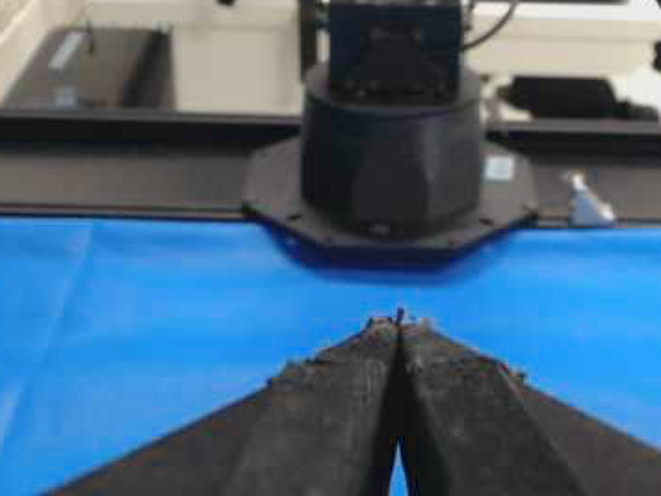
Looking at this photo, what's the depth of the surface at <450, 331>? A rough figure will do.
Around 71 cm.
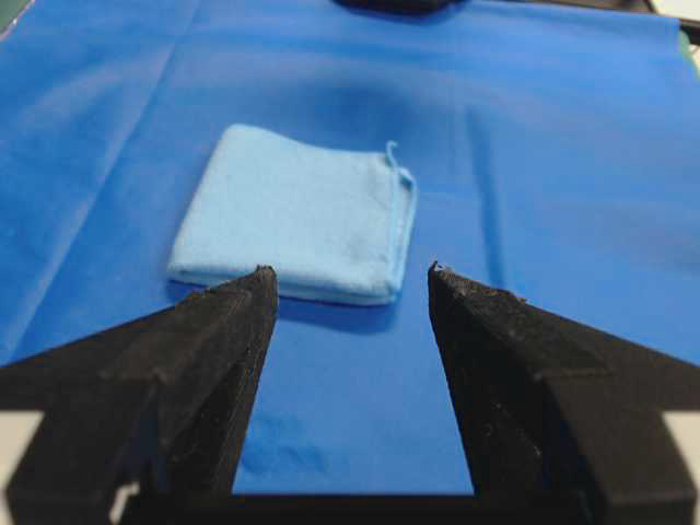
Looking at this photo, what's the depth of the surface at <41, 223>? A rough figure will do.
Around 48 cm.
